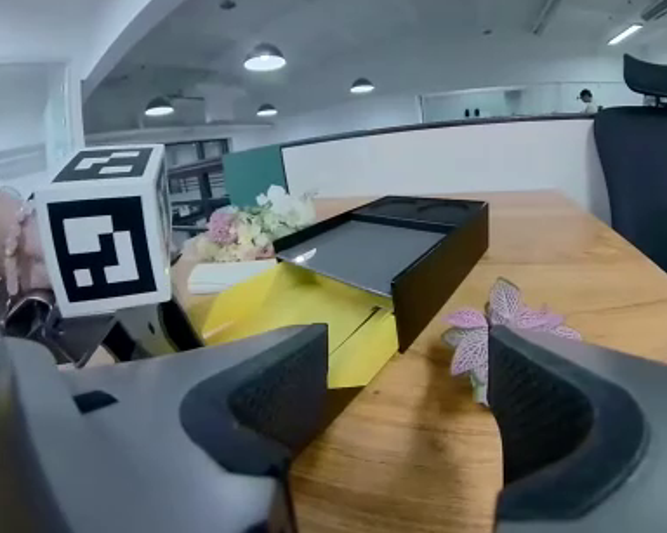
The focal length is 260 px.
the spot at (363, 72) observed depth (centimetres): 432
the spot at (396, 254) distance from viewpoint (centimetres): 29
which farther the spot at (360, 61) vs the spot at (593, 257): spot at (360, 61)
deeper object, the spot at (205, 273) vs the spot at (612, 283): spot at (205, 273)
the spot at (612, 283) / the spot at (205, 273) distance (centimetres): 57
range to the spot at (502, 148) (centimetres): 58
